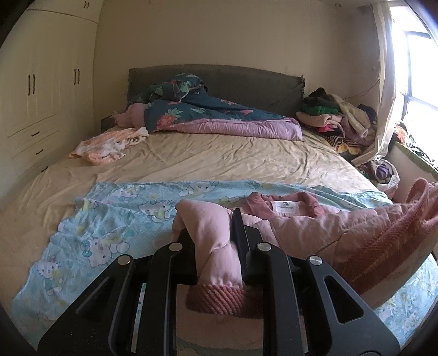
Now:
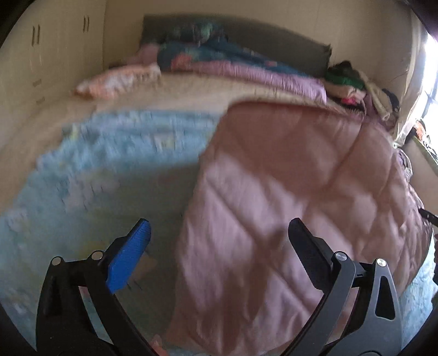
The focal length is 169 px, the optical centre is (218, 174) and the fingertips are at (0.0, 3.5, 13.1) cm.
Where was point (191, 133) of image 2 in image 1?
[176, 202]
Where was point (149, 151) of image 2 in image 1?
[146, 220]
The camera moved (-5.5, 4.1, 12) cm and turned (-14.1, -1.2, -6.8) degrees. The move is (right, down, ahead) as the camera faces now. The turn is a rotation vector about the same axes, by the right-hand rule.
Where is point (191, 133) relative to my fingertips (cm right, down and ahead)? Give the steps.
Same point in image 1: (176, 202)
Lens distortion: too large to triangulate
Depth ≈ 35.4 cm
Right of the camera ≈ -5.9 cm
Down from the camera ≈ -8.8 cm
From the fingertips = (right, down, depth) - fingertips = (-5.9, -8.8, 35.4) - (0.0, 3.5, 13.1) = (-5.9, -12.3, 22.3) cm
Between the fingers? no
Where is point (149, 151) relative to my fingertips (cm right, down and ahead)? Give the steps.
Same point in image 1: (146, 220)
Lens distortion: too large to triangulate
Depth ≈ 29.7 cm
Right of the camera ≈ -13.0 cm
Down from the camera ≈ -4.3 cm
From the fingertips = (right, down, depth) - fingertips = (-13.0, -4.3, 29.7) - (0.0, 3.5, 13.1) = (-13.0, -7.8, 16.6) cm
Between the fingers? no
